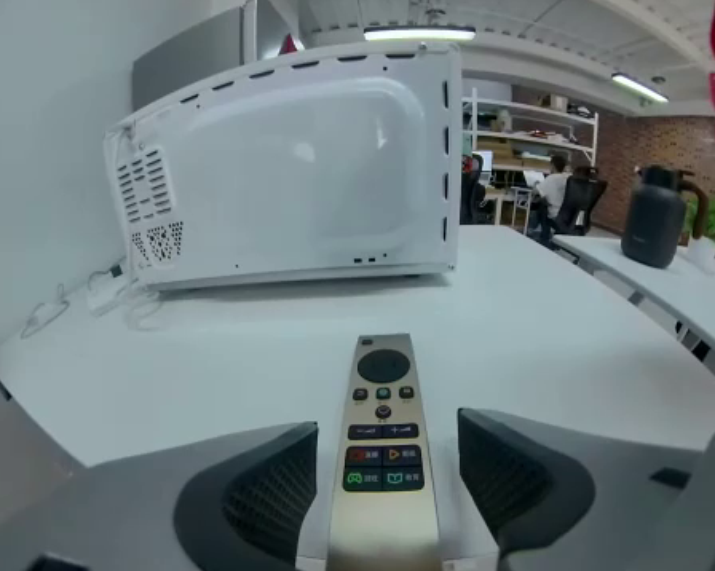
Which of the point at column 388, row 145 and the point at column 294, row 407 is at the front, depth-wise?
[A] the point at column 294, row 407
[B] the point at column 388, row 145
A
Now determine: the point at column 560, row 364 or the point at column 559, row 145, which is farther from the camera?
[A] the point at column 560, row 364
[B] the point at column 559, row 145
B
What is the distance between the point at column 388, row 145 and the point at column 294, row 407, measured point to point?
[A] 231 mm
[B] 111 mm
A
